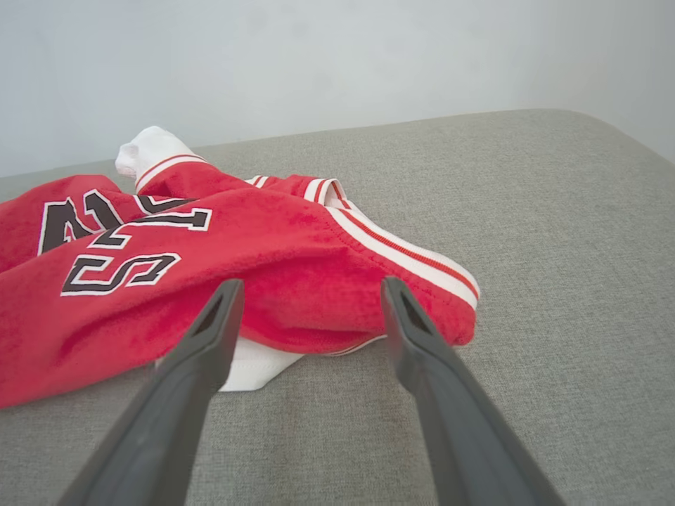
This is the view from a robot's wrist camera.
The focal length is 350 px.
estimated depth of the surface at <45, 19>	0.48 m
measured depth of the surface at <502, 62>	0.56 m
greater camera distance (the surface at <602, 299>, the surface at <192, 173>)	the surface at <192, 173>
deeper object, the surface at <224, 335> vs the surface at <612, 40>	the surface at <612, 40>
